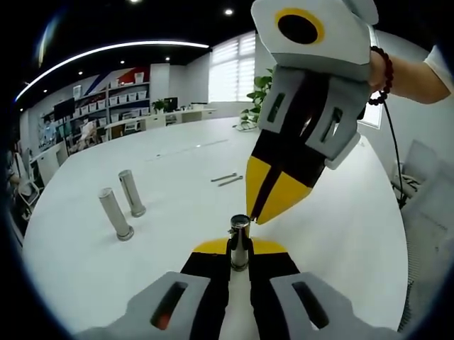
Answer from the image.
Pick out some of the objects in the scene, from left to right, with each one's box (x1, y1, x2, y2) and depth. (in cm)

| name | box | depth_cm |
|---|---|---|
| white storage bin | [118, 94, 128, 103] | 320.4 |
| white storage bin | [128, 92, 138, 102] | 341.2 |
| white storage bin | [135, 72, 144, 83] | 330.4 |
| green potted plant | [152, 99, 167, 114] | 267.9 |
| black monitor | [164, 97, 178, 113] | 303.7 |
| white window blind | [209, 32, 255, 102] | 308.6 |
| green potted plant | [240, 69, 273, 123] | 74.4 |

